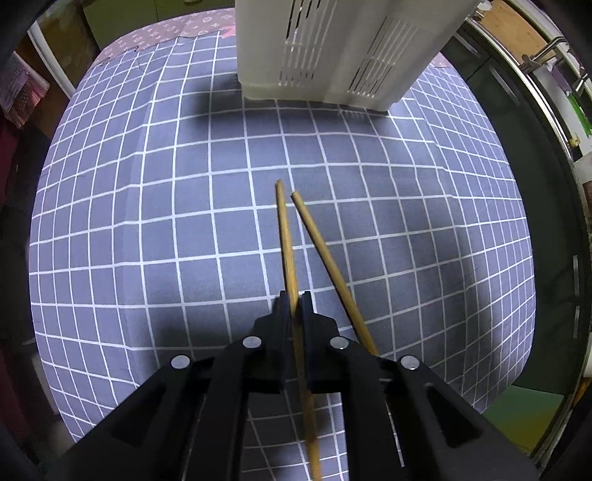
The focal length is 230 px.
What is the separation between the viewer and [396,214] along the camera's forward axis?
154 millimetres

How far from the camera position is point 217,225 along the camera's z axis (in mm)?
134

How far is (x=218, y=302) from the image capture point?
12.7cm

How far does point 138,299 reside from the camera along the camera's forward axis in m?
0.12

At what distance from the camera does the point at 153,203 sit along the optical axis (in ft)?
0.43

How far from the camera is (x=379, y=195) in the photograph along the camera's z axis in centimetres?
15.5

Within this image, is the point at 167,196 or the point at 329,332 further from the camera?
the point at 167,196

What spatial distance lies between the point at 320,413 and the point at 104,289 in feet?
0.56

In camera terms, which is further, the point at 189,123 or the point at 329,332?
the point at 189,123

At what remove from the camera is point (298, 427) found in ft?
0.39

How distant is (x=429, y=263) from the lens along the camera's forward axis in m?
0.15

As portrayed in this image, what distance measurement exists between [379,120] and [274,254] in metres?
0.15

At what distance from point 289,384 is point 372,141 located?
188 millimetres

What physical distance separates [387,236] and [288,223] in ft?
0.23

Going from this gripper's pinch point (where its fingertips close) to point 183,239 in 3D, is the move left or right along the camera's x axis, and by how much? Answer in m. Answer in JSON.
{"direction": "left", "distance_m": 0.068}

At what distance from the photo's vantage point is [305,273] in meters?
0.14

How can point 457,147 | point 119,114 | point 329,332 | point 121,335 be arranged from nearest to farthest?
point 329,332
point 121,335
point 119,114
point 457,147

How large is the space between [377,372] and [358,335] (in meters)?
0.07

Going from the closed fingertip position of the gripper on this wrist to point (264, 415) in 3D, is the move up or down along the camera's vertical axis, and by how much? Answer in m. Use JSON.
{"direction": "down", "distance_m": 0.078}

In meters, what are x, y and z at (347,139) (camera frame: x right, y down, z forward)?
(0.042, -0.080, 0.160)

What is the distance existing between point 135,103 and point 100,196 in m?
0.09

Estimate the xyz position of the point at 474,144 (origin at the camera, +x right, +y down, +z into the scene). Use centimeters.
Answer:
(22.3, -12.2, 19.5)

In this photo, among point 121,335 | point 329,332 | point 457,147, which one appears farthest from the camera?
point 457,147

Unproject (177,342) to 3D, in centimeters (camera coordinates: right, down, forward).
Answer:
(-7.1, 6.1, 11.8)

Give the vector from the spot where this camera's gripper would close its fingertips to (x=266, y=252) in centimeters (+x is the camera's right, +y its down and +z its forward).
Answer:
(-1.6, -2.9, 0.6)

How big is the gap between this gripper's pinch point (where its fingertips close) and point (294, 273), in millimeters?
17
